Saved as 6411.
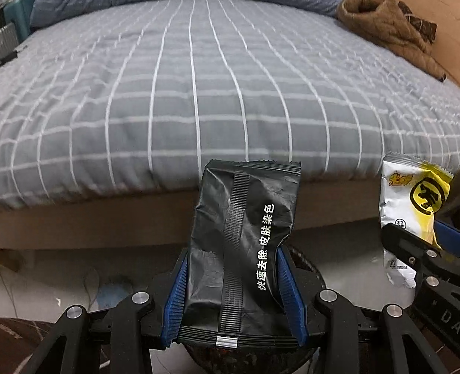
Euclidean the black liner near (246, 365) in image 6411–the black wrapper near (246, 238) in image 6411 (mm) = 352
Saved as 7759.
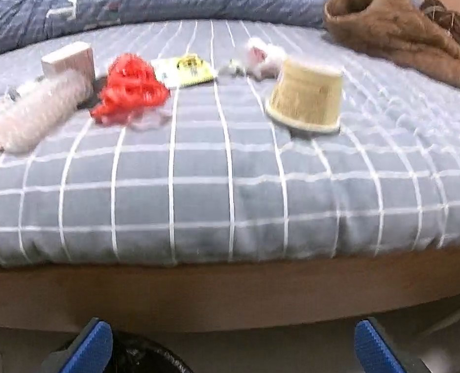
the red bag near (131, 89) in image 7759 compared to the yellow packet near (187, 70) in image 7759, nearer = red bag
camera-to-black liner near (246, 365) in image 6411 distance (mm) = 318
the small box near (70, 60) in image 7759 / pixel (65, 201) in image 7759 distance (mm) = 252
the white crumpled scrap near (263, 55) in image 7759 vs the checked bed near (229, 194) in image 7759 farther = white crumpled scrap
